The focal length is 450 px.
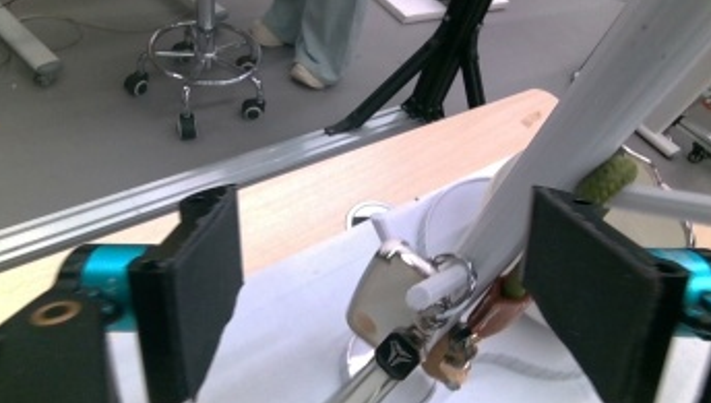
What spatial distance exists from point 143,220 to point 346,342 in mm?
869

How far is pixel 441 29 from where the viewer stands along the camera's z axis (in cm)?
126.5

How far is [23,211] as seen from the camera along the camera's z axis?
94.8 centimetres

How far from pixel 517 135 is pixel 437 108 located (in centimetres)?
96.3

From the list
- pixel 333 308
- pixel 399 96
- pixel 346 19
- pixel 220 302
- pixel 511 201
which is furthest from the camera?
pixel 399 96

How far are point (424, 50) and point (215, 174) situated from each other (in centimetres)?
68.7

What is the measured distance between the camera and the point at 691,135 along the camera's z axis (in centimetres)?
177.3

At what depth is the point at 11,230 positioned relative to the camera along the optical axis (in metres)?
0.911

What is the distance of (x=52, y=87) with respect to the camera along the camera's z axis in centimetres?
117.8

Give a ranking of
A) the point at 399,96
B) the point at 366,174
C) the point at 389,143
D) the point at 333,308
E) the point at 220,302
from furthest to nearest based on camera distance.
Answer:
the point at 399,96
the point at 389,143
the point at 366,174
the point at 333,308
the point at 220,302

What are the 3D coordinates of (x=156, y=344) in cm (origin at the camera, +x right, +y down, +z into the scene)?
(-3.1, 2.2, 6.9)

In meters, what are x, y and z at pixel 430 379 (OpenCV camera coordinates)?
(0.045, 0.105, 0.269)

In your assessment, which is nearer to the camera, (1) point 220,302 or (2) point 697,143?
(1) point 220,302

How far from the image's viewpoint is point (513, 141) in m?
0.501

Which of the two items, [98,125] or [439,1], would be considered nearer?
[98,125]

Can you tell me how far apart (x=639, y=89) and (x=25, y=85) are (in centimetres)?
145.6

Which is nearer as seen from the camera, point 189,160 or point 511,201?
point 511,201

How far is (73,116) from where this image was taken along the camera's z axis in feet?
3.733

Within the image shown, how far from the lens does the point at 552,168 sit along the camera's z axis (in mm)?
128

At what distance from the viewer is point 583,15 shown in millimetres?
2360

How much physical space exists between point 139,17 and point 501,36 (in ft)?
4.833

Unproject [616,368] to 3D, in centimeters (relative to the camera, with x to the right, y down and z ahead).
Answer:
(4.2, 2.7, 7.4)

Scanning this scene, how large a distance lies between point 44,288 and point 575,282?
0.307 meters
